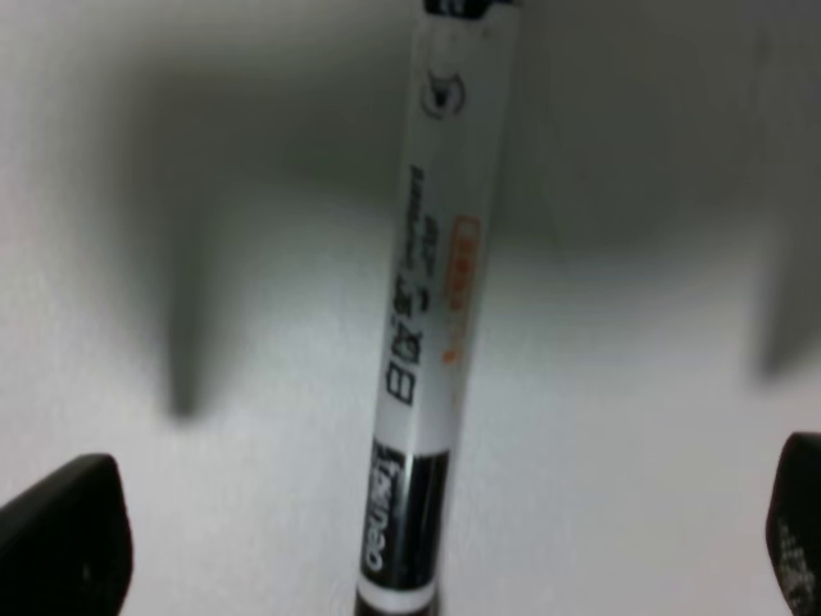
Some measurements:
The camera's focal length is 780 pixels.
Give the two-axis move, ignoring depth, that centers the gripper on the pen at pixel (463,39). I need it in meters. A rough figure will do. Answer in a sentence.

In the wrist camera view, aligning the jaws with the pen takes a move of 0.00 meters to the right and 0.07 meters up.

